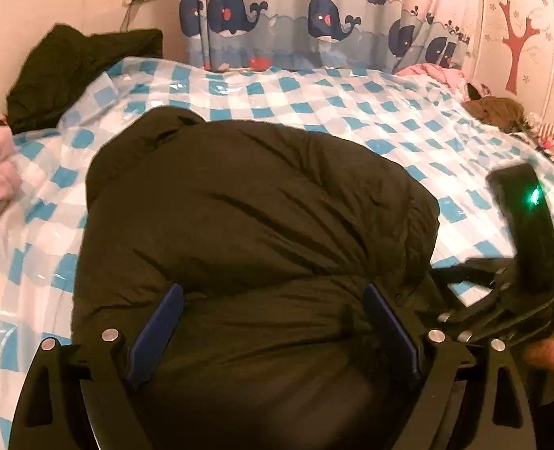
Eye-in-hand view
From where this photo was taken, how far away is the glossy checked sheet located at (313, 96)? Reply in plain English. Not visible? Then just say "NOT_FOUND".
That's 63.9 cm.

Camera-to-blue checked bed cover located at (353, 108) range? Reply in plain English. Not visible? Then just say "NOT_FOUND".
62.8 cm from the camera.

ok so point (403, 79) and point (207, 19), which one is further away from the camera in this shot
Reply in plain English.
That's point (403, 79).

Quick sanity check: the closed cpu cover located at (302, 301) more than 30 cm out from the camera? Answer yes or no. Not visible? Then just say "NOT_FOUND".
NOT_FOUND

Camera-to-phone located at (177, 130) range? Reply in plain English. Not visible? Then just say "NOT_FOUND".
NOT_FOUND

